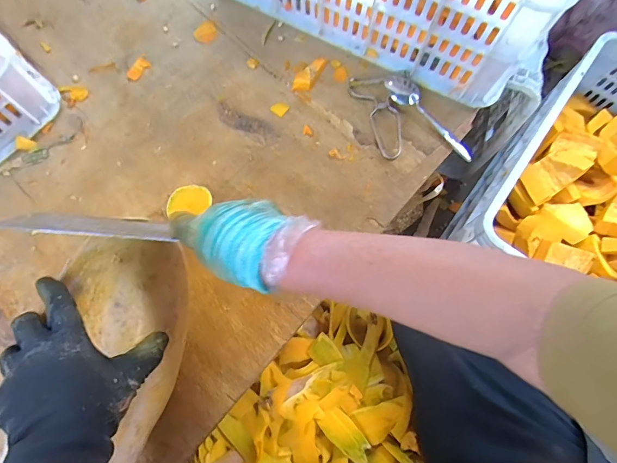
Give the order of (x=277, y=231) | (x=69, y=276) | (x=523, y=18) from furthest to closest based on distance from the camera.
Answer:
(x=523, y=18) > (x=69, y=276) > (x=277, y=231)

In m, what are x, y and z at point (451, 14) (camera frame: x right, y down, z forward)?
(0.166, -0.252, 0.425)

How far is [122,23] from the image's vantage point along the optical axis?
0.548 m

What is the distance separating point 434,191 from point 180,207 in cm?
41.1

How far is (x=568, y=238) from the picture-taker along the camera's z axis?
638 mm

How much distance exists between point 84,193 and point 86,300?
220mm

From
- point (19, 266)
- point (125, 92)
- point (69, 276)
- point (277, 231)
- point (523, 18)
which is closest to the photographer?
point (277, 231)

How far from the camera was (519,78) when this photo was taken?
1.780 feet

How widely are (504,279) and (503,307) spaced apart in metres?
0.019

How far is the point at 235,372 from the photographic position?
43.4 centimetres

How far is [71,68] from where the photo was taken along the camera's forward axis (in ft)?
1.730

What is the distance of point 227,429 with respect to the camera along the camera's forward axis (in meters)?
0.478

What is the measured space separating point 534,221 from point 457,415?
1.309 ft

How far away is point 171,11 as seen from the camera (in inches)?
21.79

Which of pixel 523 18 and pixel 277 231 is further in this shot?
pixel 523 18

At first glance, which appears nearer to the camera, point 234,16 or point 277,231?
point 277,231

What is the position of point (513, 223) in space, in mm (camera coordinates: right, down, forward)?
(367, -14, 653)

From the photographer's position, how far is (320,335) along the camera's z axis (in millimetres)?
497

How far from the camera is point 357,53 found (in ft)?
1.779

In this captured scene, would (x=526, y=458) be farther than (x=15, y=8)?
No

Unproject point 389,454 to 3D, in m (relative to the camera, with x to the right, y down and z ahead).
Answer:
(0.101, 0.279, 0.458)

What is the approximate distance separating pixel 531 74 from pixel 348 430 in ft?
1.860

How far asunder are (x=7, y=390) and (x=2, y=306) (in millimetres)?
222
